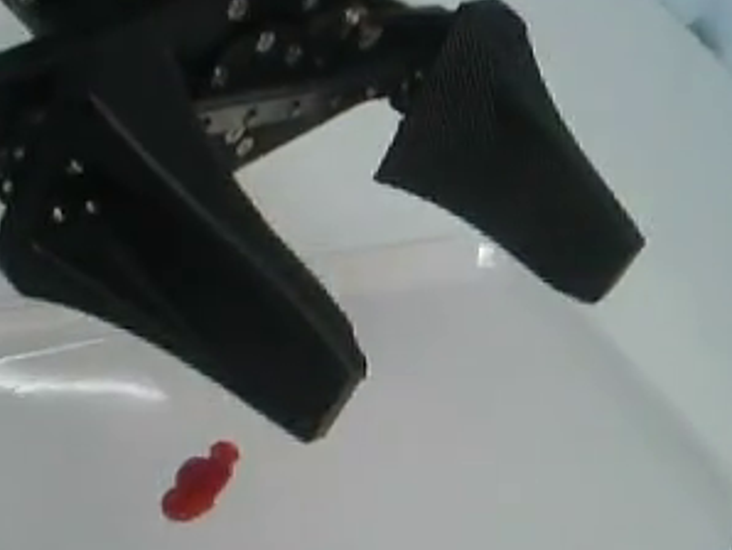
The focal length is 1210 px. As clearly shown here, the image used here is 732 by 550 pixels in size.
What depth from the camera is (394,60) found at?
30.8cm

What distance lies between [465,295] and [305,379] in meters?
0.307

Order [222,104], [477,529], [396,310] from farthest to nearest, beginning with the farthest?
[396,310] → [477,529] → [222,104]

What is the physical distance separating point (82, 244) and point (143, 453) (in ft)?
0.645

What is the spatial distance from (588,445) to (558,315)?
7.5cm

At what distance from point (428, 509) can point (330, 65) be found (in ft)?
0.605

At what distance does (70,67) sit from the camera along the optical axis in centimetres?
22.6

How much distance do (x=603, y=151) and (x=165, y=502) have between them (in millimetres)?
339

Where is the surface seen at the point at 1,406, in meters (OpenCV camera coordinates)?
(-0.128, 0.047, 0.417)

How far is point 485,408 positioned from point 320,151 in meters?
0.181

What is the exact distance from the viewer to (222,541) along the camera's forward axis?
0.392 meters

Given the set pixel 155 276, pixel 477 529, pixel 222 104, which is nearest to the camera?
pixel 155 276

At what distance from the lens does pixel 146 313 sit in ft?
0.753

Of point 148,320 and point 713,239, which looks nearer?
point 148,320

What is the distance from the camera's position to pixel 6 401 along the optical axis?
0.420 metres

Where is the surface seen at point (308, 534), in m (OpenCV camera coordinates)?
(-0.019, 0.085, 0.401)

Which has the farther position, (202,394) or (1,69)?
(202,394)

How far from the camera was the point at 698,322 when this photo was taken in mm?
543

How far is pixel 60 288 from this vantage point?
0.233 m

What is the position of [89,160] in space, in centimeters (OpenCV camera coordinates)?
(-5.2, -2.2, 22.4)

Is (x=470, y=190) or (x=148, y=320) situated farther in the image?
(x=470, y=190)

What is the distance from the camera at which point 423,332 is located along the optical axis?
19.59 inches

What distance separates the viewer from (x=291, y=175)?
572 millimetres
